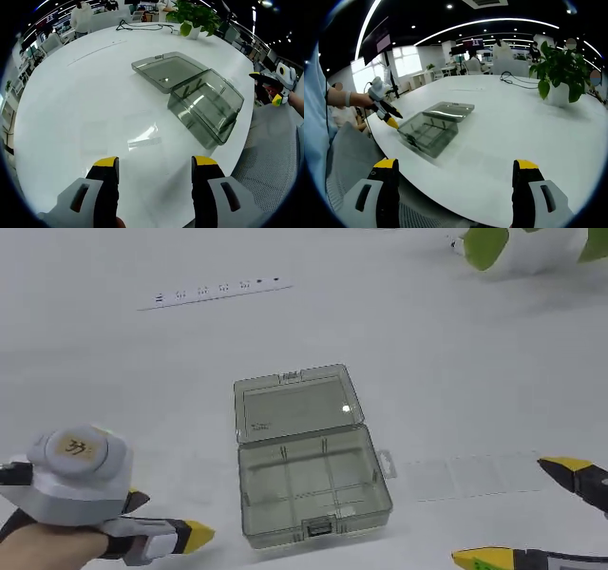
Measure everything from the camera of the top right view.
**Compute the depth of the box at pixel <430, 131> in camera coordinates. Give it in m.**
0.317

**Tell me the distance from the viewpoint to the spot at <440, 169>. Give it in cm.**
19.2

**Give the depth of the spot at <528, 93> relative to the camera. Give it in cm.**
46.6

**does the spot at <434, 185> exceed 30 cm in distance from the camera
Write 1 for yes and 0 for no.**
0

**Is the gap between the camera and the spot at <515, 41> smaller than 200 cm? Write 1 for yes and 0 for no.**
0

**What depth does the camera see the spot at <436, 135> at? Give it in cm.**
29.4

